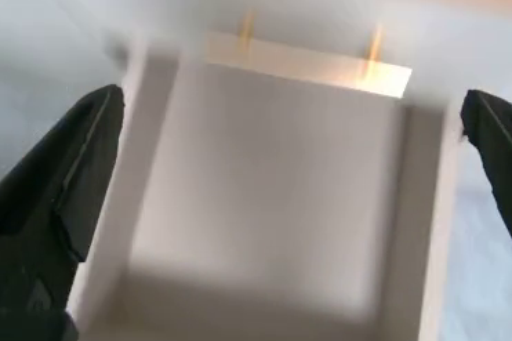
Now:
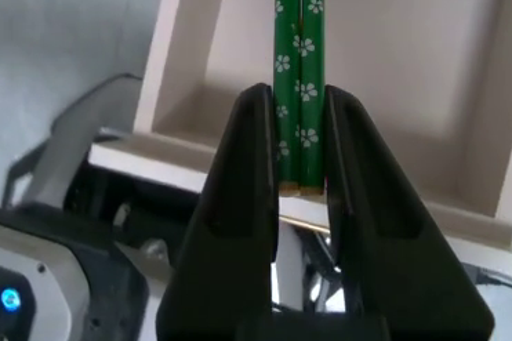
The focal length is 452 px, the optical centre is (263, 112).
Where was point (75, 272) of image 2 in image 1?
out of view
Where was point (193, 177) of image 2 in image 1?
out of view
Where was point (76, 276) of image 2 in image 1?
out of view
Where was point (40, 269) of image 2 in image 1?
out of view
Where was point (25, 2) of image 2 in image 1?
out of view
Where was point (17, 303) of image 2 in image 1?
out of view
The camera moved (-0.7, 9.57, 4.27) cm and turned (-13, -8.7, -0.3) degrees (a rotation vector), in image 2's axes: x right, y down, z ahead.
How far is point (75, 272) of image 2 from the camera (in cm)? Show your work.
Match in image 1: out of view, so can't triangulate
Depth ≈ 34.9 cm
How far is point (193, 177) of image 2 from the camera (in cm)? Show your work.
Match in image 1: out of view, so can't triangulate
Depth ≈ 36.2 cm
